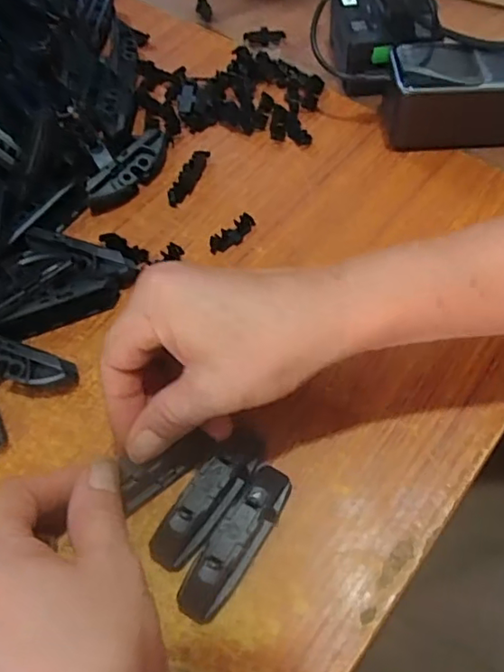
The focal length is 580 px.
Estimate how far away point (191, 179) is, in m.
0.399
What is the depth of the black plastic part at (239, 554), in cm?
27.3
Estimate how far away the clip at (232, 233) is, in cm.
37.7
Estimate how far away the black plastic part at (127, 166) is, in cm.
39.6
